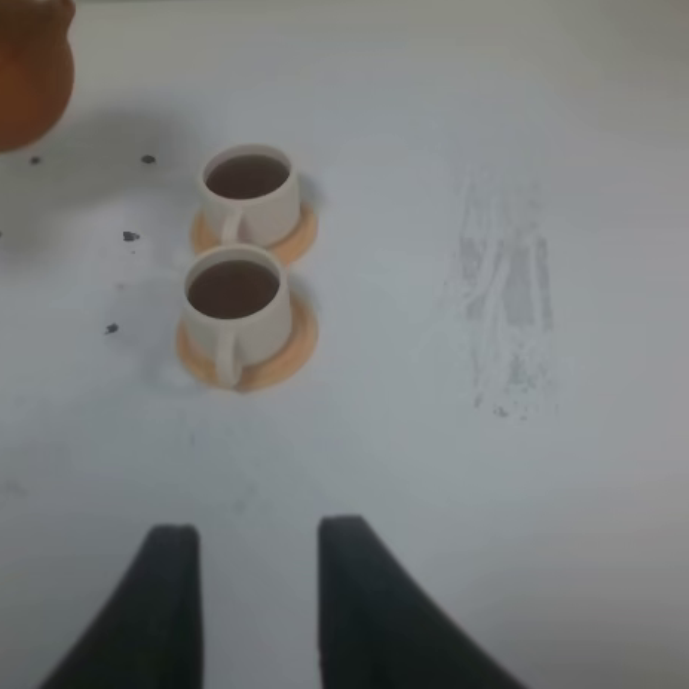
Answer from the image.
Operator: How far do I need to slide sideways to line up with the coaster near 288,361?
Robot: right by 3.3 cm
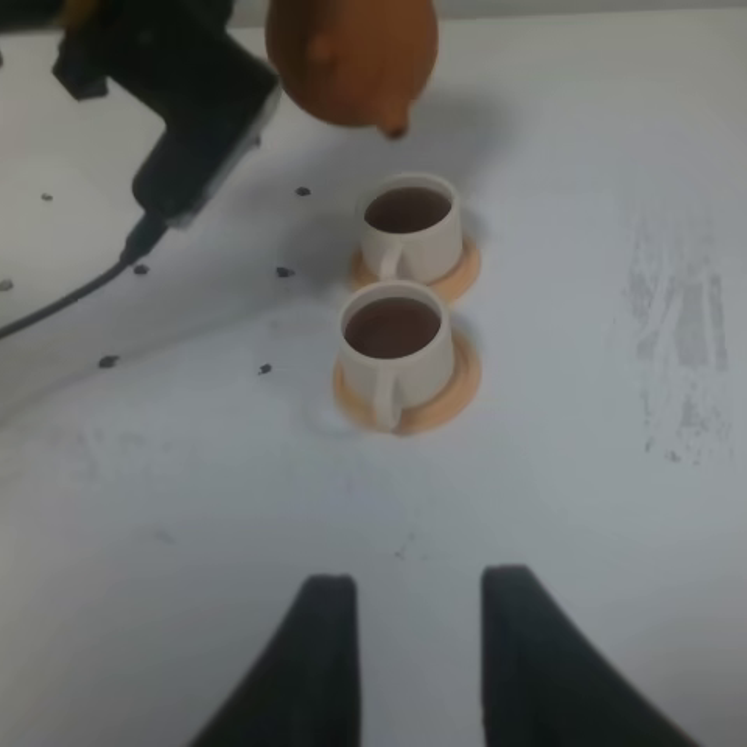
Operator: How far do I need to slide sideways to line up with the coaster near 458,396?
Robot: right by 3.7 cm
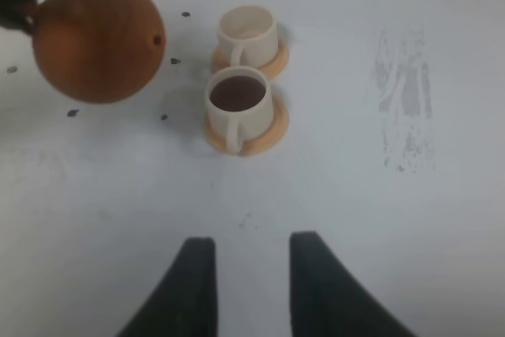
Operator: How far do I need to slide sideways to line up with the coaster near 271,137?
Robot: right by 3.3 cm
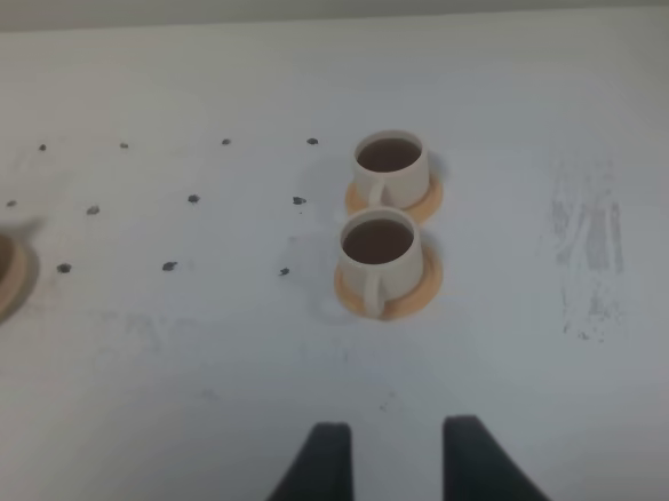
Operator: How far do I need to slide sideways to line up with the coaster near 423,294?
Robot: right by 3.6 cm
